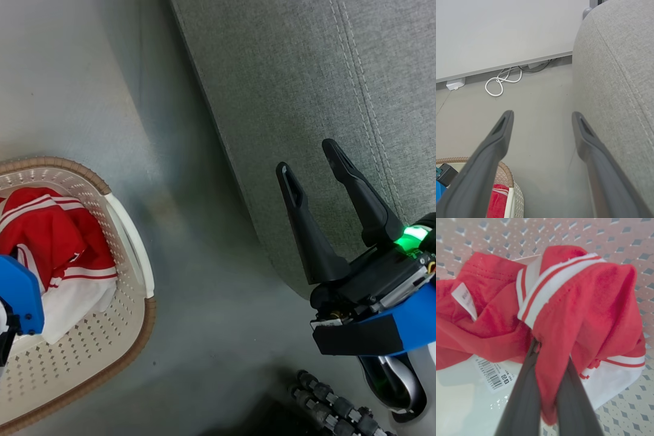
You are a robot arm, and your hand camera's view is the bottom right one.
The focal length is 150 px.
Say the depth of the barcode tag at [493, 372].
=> 16.9 cm
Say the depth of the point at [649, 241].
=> 8.7 cm
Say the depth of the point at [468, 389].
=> 16.8 cm
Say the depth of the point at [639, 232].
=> 8.5 cm
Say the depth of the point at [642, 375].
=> 15.5 cm
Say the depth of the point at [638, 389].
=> 15.6 cm
